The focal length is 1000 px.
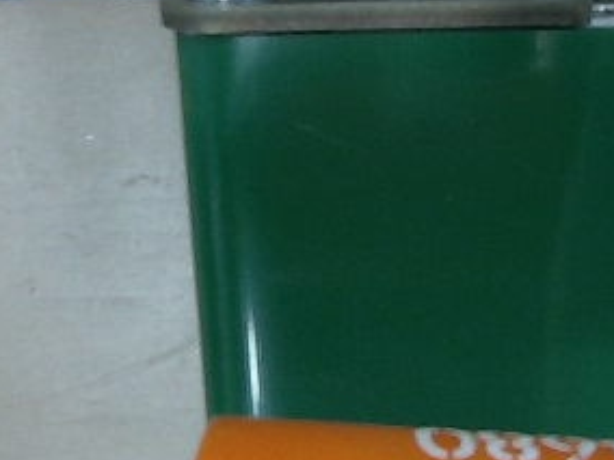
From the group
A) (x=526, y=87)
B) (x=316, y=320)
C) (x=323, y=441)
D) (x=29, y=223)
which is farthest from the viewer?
(x=29, y=223)

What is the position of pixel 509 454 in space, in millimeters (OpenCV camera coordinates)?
(26, 29, 132)

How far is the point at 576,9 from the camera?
0.183 metres

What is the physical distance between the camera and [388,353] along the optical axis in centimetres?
21.2

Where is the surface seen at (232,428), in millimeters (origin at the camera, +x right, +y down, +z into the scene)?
(-10, 27, 140)

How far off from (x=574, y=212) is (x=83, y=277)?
0.479 ft

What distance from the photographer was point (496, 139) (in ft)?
0.633

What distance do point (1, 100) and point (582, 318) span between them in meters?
0.158

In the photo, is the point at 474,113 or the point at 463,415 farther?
the point at 463,415

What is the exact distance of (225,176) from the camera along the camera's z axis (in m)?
0.197

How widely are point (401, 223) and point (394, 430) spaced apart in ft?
0.221

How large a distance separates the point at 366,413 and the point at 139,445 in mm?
112

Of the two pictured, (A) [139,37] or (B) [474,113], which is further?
(A) [139,37]

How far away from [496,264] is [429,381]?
30 mm

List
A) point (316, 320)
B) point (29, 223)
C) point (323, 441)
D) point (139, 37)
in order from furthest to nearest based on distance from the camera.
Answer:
1. point (29, 223)
2. point (139, 37)
3. point (316, 320)
4. point (323, 441)

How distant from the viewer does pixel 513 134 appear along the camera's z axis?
193mm

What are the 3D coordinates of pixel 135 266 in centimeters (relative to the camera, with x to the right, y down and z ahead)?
(-4.7, 1.0, 28.5)

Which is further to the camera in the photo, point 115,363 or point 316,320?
point 115,363

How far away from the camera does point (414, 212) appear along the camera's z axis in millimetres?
199

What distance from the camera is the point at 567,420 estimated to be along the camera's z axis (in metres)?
0.217

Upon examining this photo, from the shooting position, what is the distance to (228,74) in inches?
7.45

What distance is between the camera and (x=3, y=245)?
0.283m

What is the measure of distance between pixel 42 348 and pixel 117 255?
3.7cm
